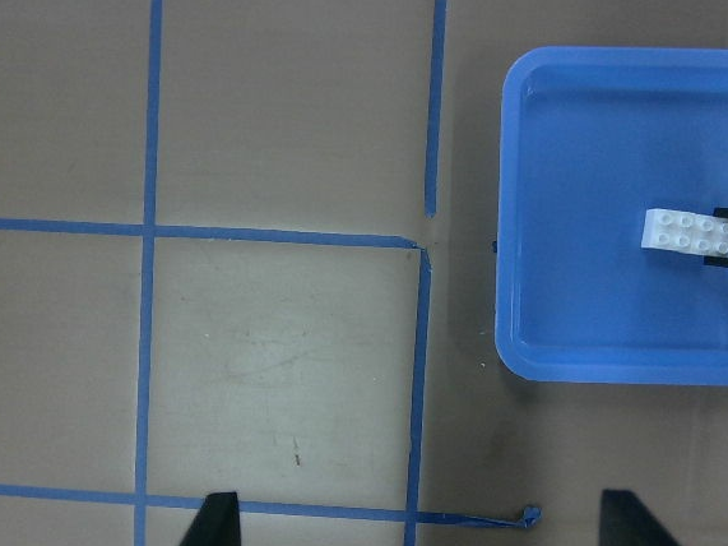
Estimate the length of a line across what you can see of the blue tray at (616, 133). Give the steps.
True size ≈ 26.3 cm
Edges: (638, 381), (644, 48)
Apparent size = √((644 − 638)² + (381 − 48)²) = 333 px
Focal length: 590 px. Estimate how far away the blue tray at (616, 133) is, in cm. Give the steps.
Depth = focal length × true size / apparent size = 590 × 26.3 / 333 = 46.6 cm
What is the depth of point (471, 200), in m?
0.504
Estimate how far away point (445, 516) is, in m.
0.520
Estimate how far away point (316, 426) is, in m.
0.520
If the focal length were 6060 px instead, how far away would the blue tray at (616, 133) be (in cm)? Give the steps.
Depth = focal length × true size / apparent size = 6060 × 26.3 / 333 = 478.6 cm
